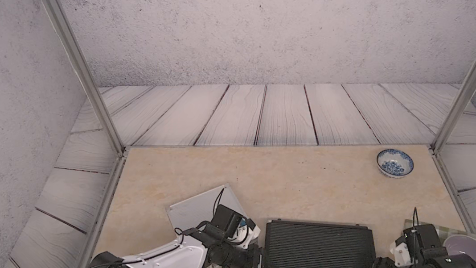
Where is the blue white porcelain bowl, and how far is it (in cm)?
(396, 164), 115.7 cm
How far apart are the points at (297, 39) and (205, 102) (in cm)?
36.3
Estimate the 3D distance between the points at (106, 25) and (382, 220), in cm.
97.5
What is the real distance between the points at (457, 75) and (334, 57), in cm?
39.5
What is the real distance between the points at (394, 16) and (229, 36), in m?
0.454
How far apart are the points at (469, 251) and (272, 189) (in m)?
0.593
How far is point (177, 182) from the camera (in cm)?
113.8
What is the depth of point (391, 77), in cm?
106.2
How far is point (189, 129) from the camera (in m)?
1.227
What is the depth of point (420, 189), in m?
1.112
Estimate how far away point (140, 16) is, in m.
0.914
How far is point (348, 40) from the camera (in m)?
0.969
